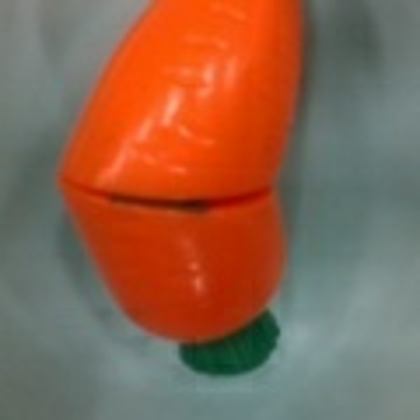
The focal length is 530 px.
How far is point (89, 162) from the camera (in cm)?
7.7
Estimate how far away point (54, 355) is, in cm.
11.1
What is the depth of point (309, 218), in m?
0.117
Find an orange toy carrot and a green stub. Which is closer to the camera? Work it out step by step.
Orange toy carrot: at (169, 166), depth ≈ 7.4 cm
Green stub: at (246, 351), depth ≈ 10.1 cm
Compare the depths: 7.4 < 10.1
Closer: orange toy carrot
